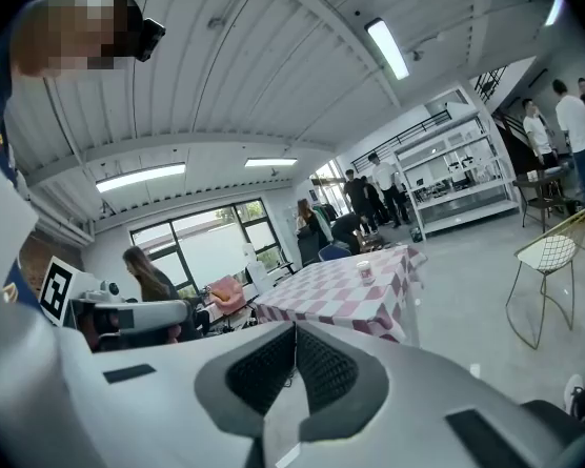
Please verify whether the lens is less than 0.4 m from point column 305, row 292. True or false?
false

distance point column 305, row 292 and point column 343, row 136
4.03 m

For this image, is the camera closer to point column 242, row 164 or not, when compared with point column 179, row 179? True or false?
false

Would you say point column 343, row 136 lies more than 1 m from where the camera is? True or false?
true

